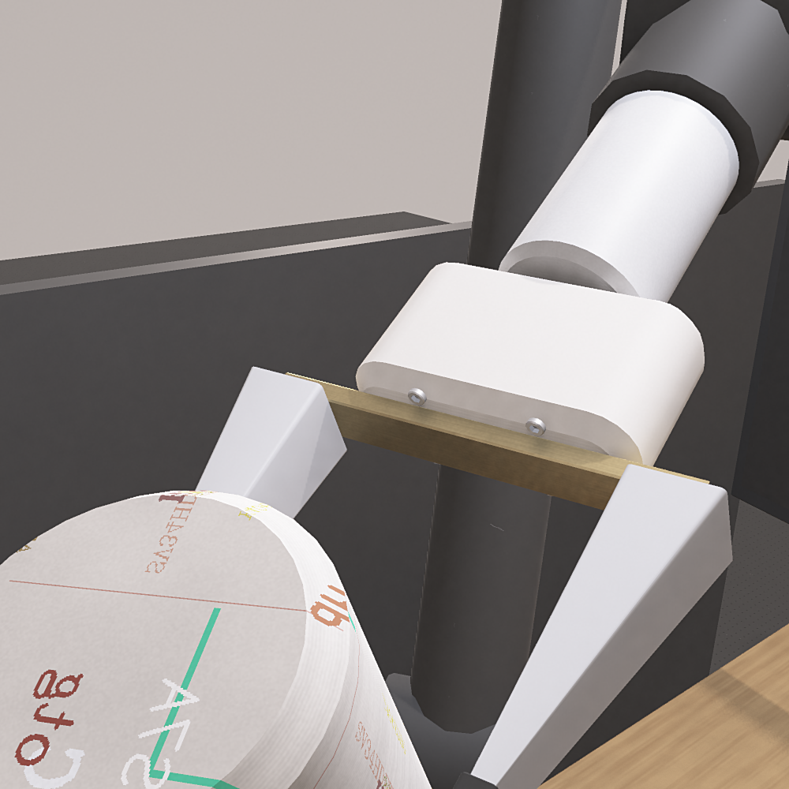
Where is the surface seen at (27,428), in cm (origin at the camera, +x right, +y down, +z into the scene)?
(-22.6, 2.1, 78.2)

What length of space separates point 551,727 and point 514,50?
0.397 metres

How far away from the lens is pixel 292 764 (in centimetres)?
20.1

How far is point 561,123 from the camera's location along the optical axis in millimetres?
581

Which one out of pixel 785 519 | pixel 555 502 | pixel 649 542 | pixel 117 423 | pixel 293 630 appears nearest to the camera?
pixel 293 630

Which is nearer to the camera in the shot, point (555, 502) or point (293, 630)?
point (293, 630)

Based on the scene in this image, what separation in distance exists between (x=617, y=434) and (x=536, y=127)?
0.308 m

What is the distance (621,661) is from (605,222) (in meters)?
0.125

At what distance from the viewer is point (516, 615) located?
60.3 centimetres

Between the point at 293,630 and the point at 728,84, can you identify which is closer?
the point at 293,630

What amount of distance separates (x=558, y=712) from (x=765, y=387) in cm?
76.2

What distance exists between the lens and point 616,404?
30.6cm

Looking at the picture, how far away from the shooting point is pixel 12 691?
21.8 centimetres

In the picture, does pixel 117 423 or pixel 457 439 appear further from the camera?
pixel 117 423

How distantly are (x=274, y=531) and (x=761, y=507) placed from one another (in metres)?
0.826

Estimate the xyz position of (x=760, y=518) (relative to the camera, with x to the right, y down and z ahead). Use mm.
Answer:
(937, 318, 3257)

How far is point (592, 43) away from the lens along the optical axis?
1.907 feet

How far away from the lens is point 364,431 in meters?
0.342

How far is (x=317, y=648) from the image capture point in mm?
212

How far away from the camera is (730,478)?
152.1cm

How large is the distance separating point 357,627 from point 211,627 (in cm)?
2.7

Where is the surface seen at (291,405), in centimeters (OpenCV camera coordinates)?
(-2.7, 0.3, 33.4)

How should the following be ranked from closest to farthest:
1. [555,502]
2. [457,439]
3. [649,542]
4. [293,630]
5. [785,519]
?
[293,630]
[649,542]
[457,439]
[785,519]
[555,502]
